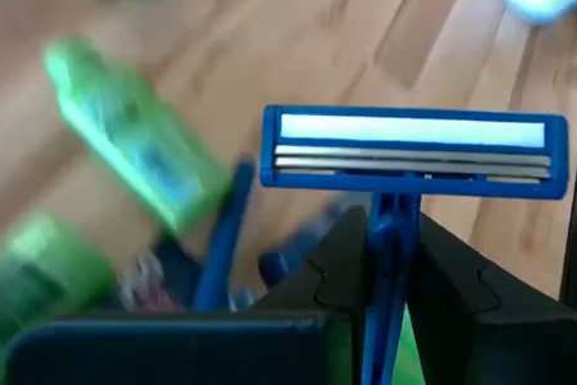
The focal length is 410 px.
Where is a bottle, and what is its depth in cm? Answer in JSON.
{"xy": [128, 125], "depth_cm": 18.6}
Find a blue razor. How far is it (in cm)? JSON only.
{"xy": [403, 154], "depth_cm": 6.2}
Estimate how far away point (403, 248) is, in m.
0.081
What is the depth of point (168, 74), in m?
0.227
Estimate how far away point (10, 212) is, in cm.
17.3
